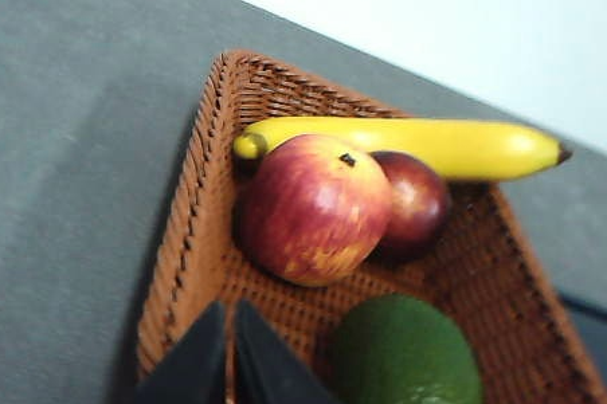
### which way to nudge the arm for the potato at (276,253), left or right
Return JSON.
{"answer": null}

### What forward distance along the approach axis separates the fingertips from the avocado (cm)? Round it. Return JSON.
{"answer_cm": 8}

